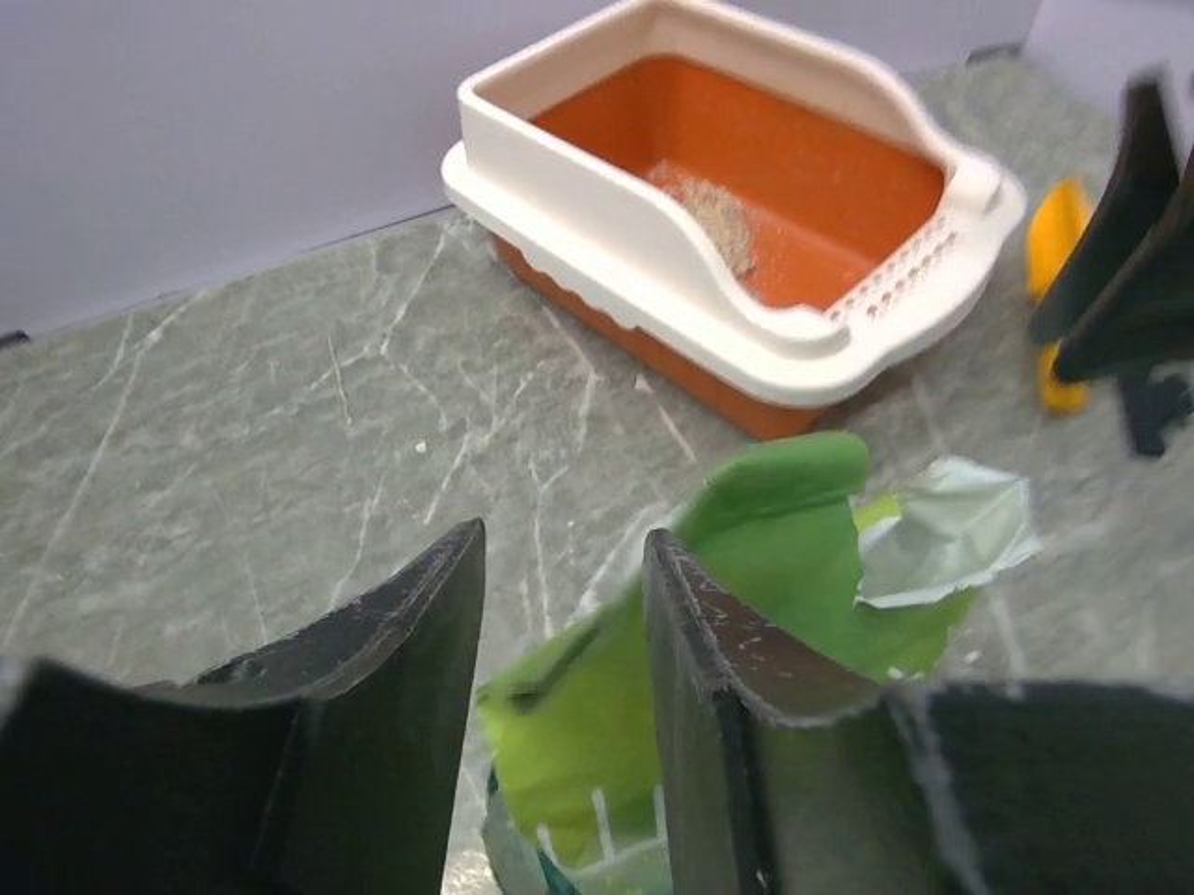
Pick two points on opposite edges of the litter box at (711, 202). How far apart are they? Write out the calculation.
Real size ≈ 27.2 cm
Edges: (617, 342), (822, 39)
Apparent size = √((822 - 617)² + (342 - 39)²) = 366 px
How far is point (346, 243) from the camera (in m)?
0.71
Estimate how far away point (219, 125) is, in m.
0.60
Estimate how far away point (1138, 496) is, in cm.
49.0
